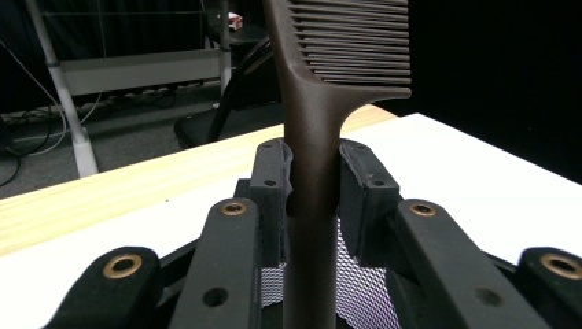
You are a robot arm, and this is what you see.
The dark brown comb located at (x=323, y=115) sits 0.10 meters from the camera.
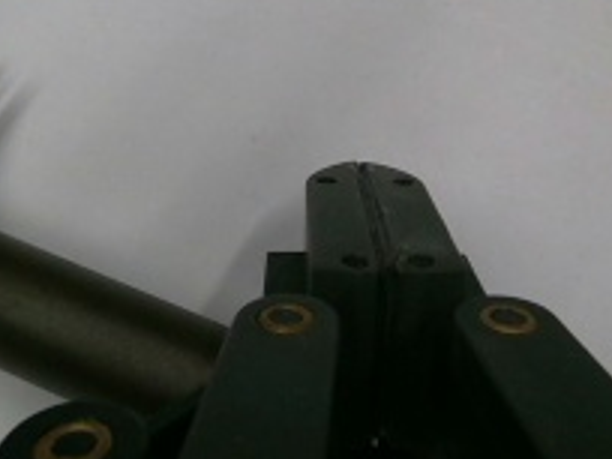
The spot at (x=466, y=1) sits 0.13 meters from the camera.
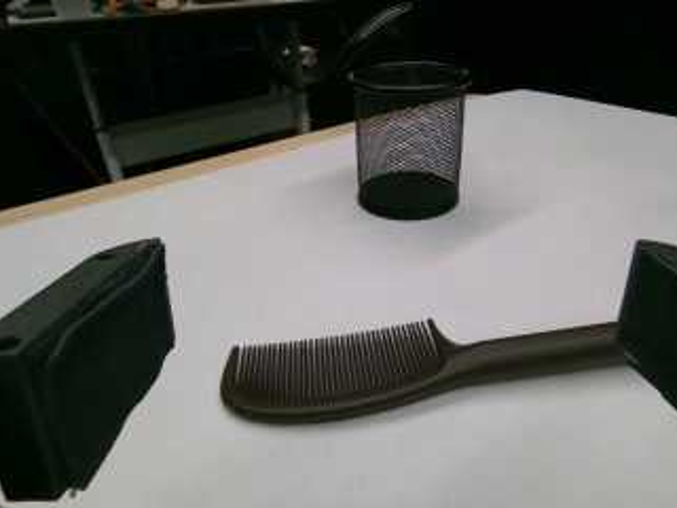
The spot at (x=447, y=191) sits 0.34 meters from the camera.
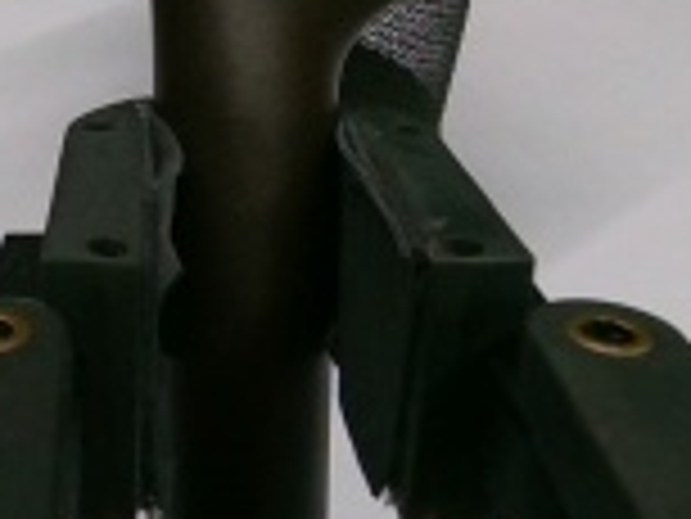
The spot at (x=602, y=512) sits 0.06 meters from the camera.
